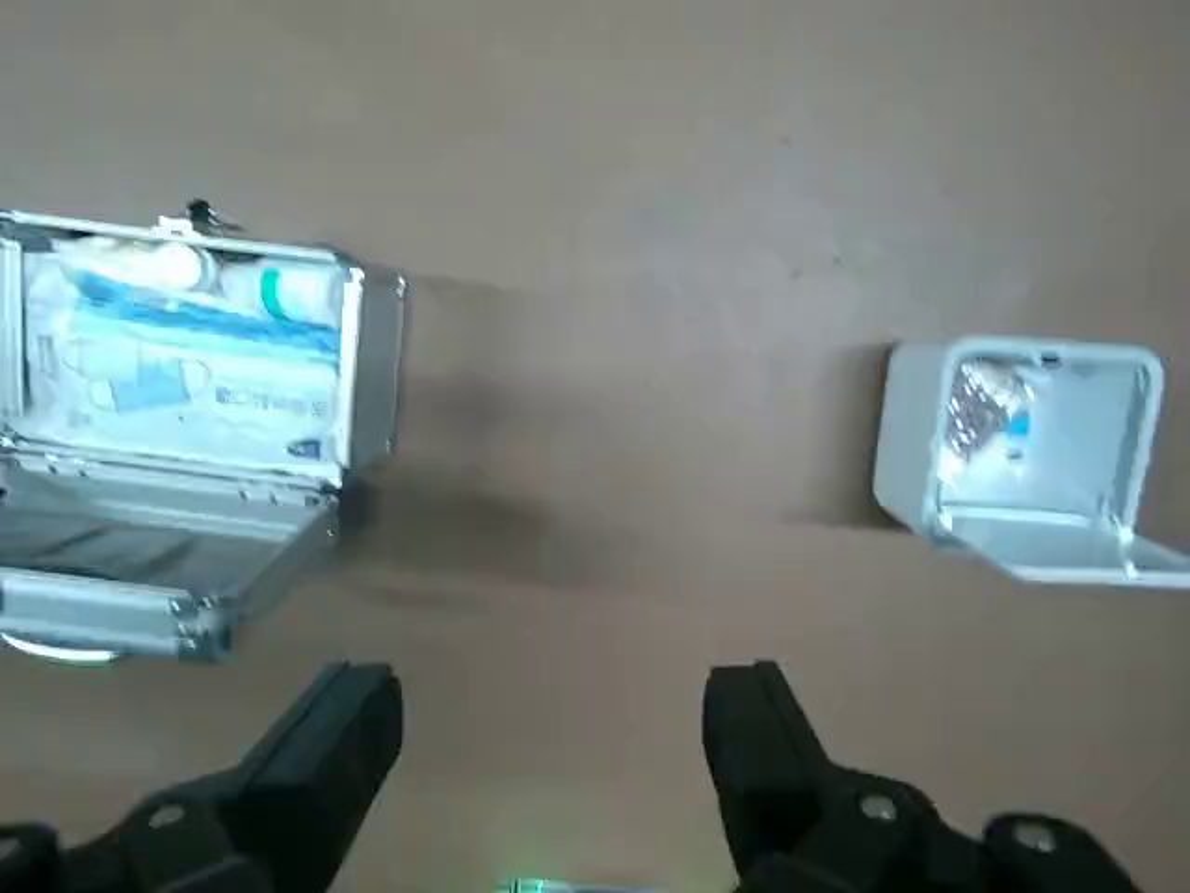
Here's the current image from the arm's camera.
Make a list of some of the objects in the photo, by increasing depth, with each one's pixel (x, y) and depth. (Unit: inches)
silver metal case: [116, 538], 17.8 in
white bottle: [264, 289], 19.3 in
blue face mask package: [114, 363], 19.4 in
white bottle: [157, 265], 19.4 in
white plastic box: [1055, 493], 22.3 in

